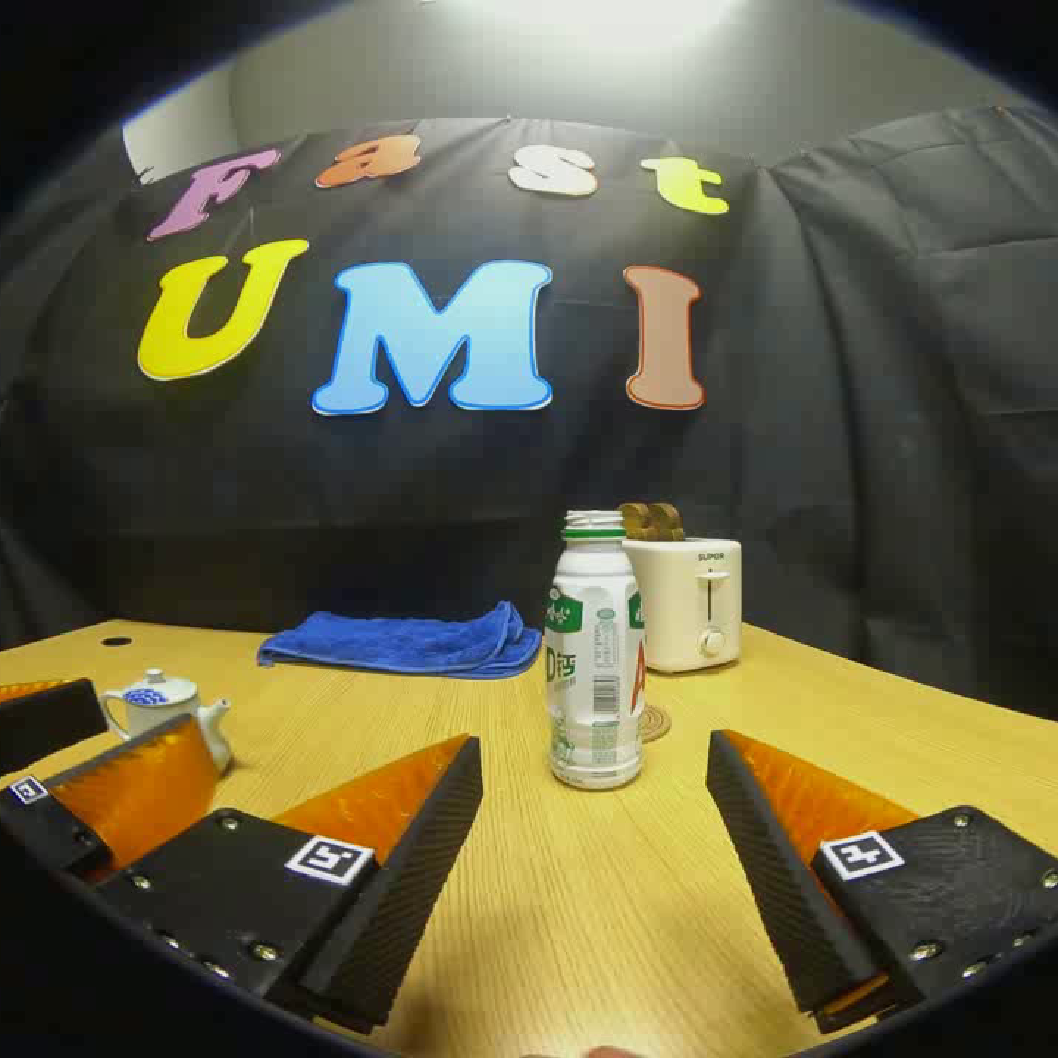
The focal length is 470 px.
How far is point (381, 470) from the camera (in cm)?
59.4
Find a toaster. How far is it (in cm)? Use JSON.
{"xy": [684, 567], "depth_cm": 46.9}
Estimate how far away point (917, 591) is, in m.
0.585
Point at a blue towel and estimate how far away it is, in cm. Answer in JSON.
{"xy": [481, 648], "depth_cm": 49.6}
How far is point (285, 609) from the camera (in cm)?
58.4
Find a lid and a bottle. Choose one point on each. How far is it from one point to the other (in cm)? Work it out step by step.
Lid: pixel (585, 523), depth ≈ 26.2 cm
Bottle: pixel (592, 614), depth ≈ 25.3 cm
Difference across the image ≈ 5.7 cm
Depth difference = 26.2 − 25.3 = 0.9 cm
Total distance = √(difference across the image² + depth difference²) = √(5.7² + 0.9²) = 5.8 cm
